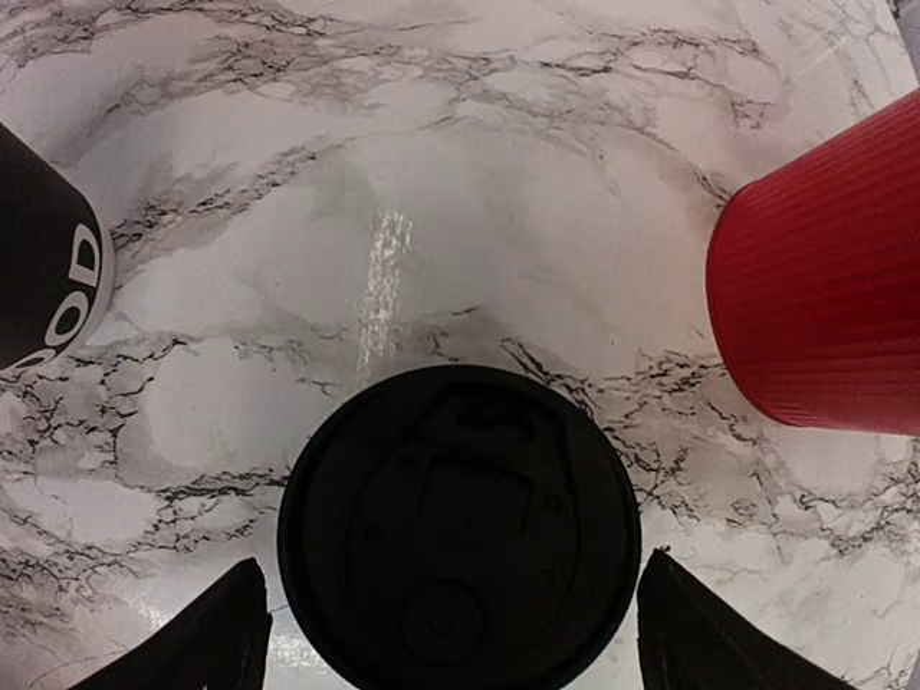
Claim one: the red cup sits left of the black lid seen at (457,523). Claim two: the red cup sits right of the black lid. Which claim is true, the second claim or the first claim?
The second claim.
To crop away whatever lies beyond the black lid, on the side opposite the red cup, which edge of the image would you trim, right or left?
Left.
